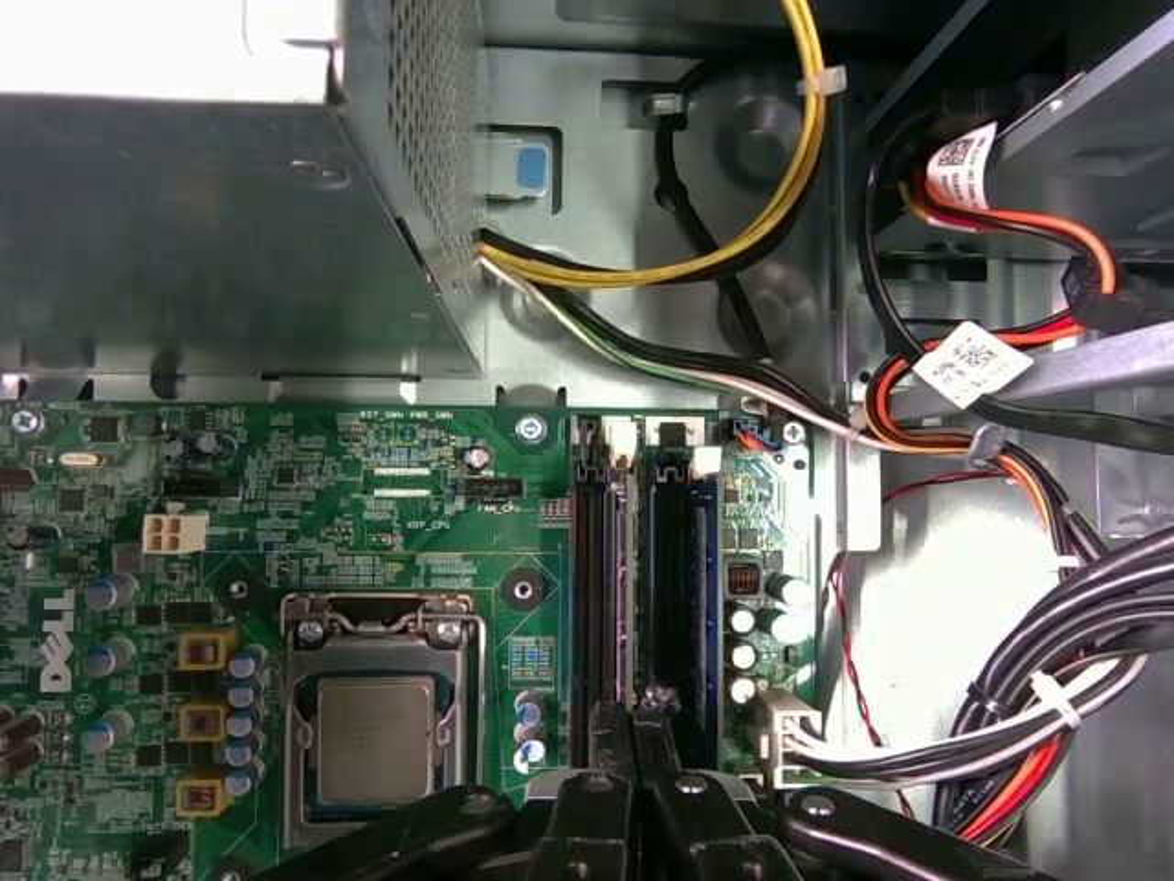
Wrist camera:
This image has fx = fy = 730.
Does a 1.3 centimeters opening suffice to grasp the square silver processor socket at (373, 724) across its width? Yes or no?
no
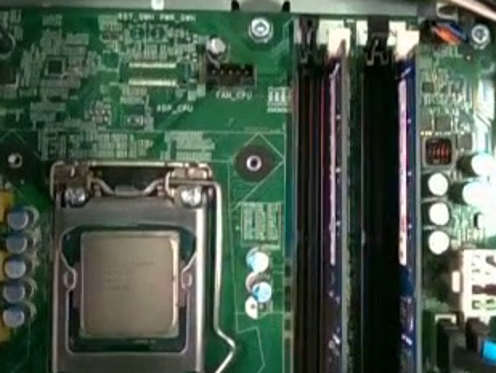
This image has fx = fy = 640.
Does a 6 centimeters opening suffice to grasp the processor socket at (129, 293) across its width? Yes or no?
yes
